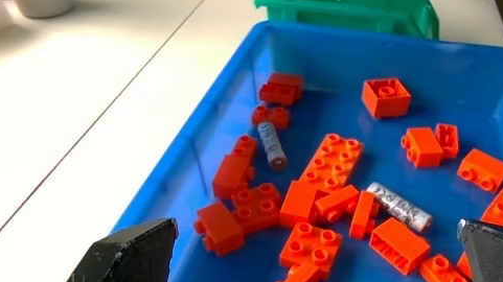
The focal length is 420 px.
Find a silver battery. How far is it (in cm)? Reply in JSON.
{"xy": [393, 204], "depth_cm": 26.5}
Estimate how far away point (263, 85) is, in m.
0.360
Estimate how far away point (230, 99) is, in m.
0.294
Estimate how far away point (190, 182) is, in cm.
25.0
